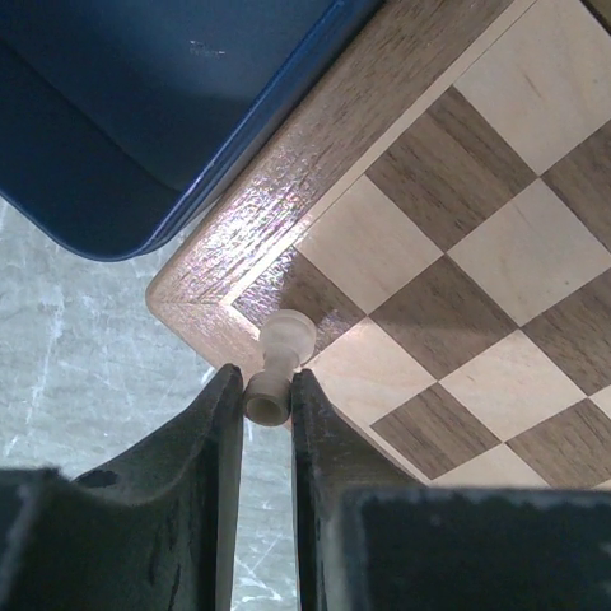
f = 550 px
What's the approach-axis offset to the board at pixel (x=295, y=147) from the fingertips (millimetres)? 42 mm.
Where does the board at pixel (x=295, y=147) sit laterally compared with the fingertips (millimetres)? 6 mm to the right.
